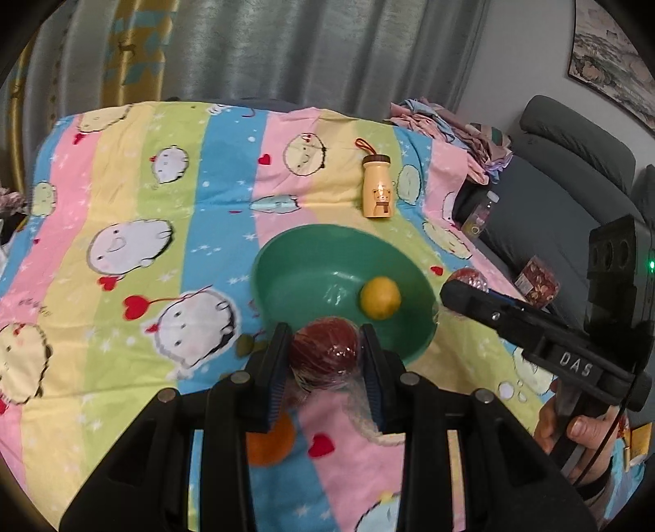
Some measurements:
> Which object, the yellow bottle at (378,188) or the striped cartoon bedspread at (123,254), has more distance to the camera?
That would be the yellow bottle.
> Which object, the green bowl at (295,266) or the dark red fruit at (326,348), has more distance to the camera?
That would be the green bowl.
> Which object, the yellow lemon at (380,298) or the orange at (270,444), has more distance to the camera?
That would be the yellow lemon.
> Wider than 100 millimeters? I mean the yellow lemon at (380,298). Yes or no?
No
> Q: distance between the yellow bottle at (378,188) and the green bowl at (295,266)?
Just about 11.1 inches.
